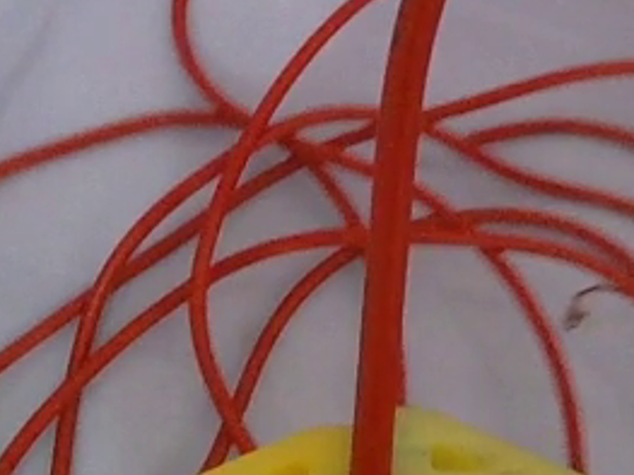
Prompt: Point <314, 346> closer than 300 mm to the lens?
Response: yes

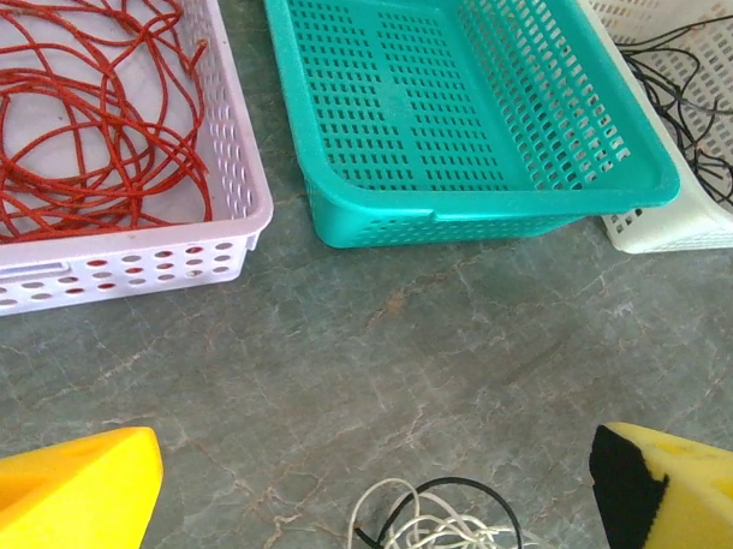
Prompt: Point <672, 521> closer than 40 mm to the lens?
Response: no

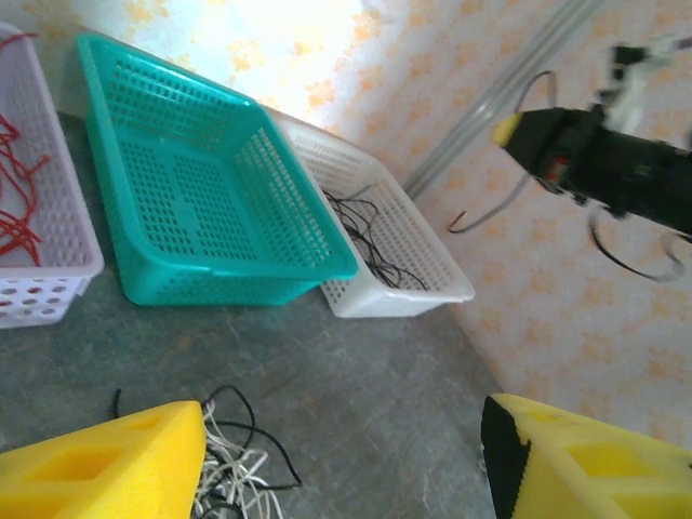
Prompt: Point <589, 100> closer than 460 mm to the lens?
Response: no

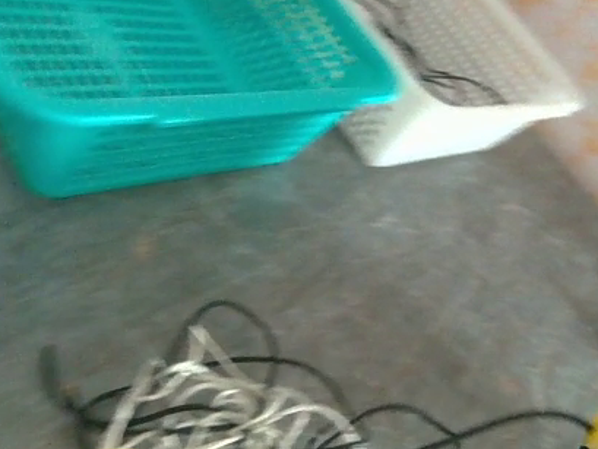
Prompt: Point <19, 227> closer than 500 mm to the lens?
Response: yes

